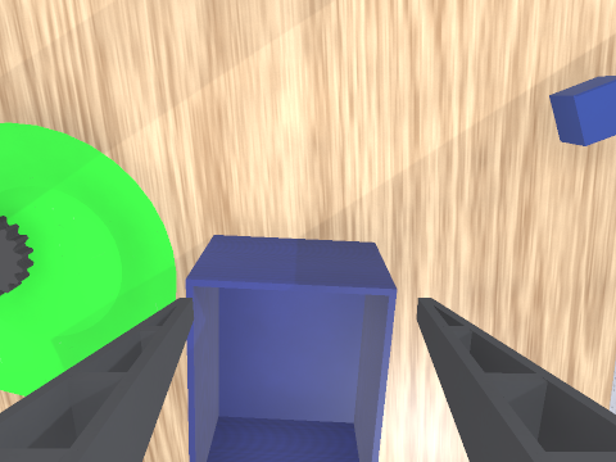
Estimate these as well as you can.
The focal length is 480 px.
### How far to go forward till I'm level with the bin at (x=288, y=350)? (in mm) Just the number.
172

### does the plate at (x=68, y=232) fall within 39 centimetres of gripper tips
Yes

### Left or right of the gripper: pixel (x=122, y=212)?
left

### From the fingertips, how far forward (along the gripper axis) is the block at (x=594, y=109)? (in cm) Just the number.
15.0

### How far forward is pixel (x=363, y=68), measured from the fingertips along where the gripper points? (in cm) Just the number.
18.0

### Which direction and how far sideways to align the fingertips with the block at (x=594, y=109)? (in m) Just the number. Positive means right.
0.161

